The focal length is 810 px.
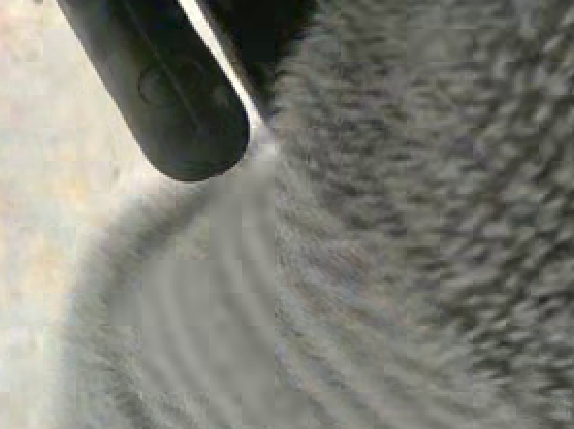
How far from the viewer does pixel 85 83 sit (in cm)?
64.4

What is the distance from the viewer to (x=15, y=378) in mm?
590

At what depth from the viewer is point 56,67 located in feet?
2.151

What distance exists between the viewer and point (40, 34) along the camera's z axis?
2.182ft

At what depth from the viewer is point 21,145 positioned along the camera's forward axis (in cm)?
63.6

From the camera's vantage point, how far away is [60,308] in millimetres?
599

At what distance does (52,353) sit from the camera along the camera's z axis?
1.943ft
